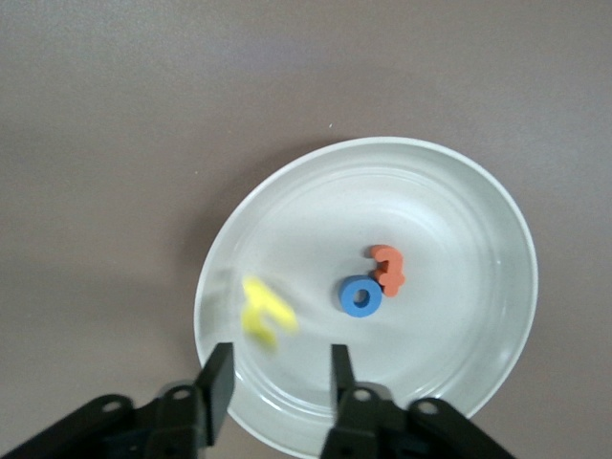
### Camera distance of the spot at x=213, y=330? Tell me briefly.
Depth: 0.205m.

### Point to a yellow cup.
I don't see any yellow cup in this image.

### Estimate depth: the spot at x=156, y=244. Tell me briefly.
0.206m, roughly.

